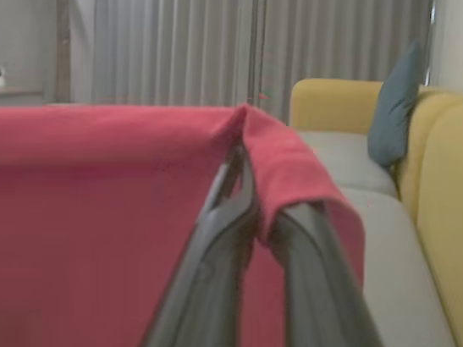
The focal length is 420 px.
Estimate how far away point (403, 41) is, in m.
3.339
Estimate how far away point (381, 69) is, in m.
3.399
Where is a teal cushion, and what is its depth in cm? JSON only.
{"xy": [388, 132], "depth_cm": 155.5}
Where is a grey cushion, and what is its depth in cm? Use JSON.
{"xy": [399, 289], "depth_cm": 74.5}
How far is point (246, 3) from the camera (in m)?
3.605
